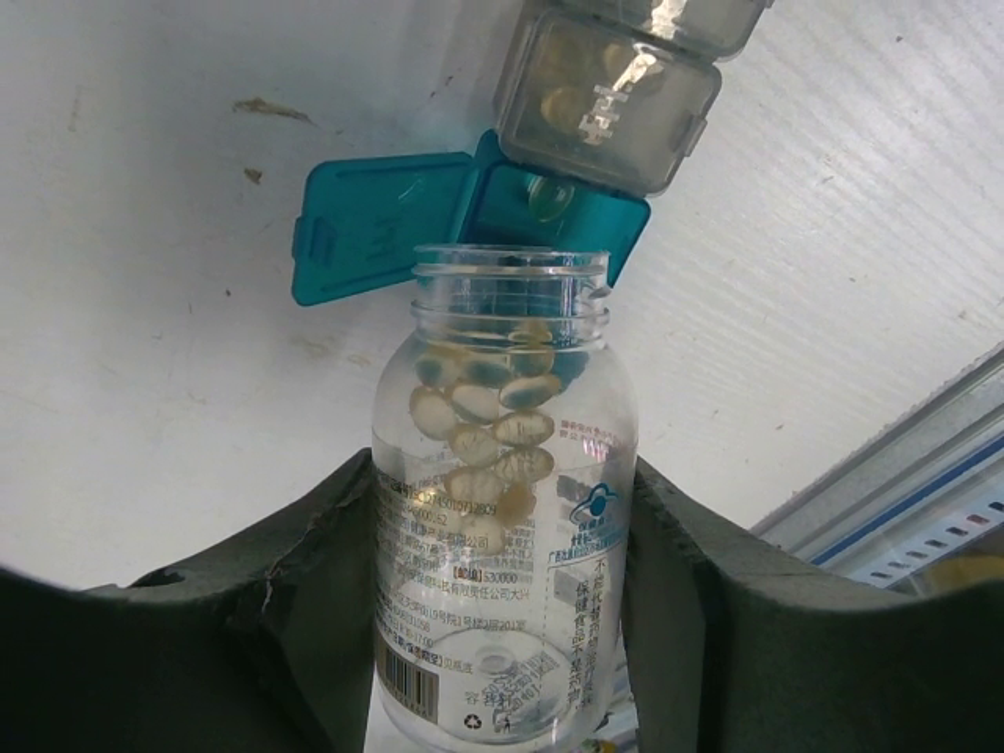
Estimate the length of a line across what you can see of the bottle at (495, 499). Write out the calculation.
Physical span ≈ 4.6 cm
Edge pixels: (377, 499), (629, 499)
Span in the image = 629 - 377 = 252 px
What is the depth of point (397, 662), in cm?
11.4
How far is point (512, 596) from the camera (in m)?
0.104
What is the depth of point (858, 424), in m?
0.228
